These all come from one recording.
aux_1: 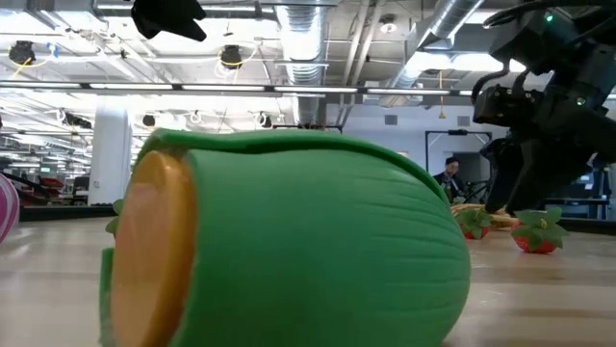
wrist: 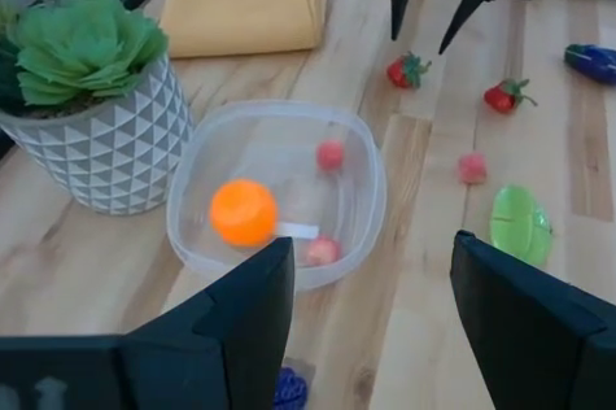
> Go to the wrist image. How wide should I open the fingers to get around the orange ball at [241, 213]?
0.054 m
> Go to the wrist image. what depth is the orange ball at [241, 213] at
0.327 m
